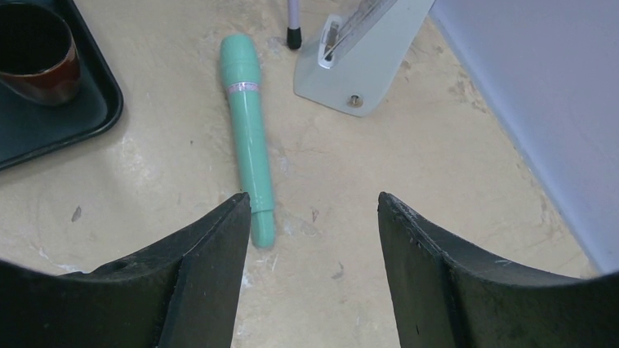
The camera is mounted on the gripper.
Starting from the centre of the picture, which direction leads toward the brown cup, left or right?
left
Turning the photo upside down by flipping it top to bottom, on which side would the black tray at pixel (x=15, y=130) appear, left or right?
left
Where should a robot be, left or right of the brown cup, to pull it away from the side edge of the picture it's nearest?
right
